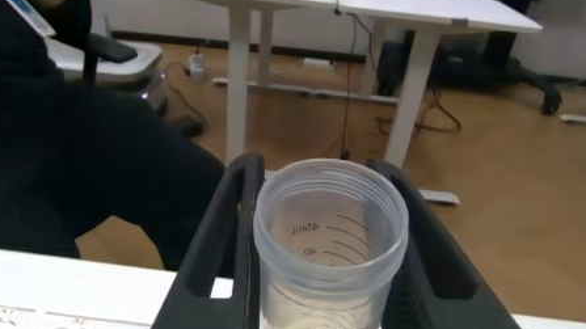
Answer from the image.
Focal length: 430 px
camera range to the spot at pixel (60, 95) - 73.5 cm
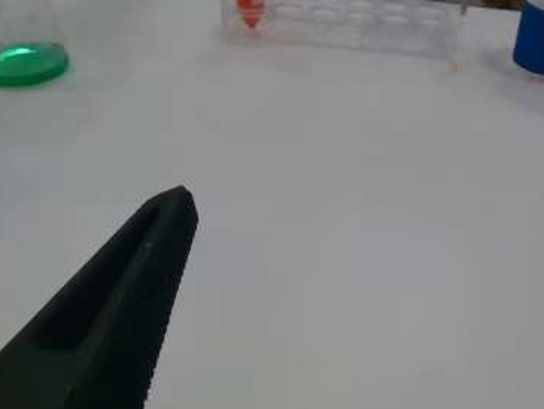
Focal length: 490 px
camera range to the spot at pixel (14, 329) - 26.1 cm
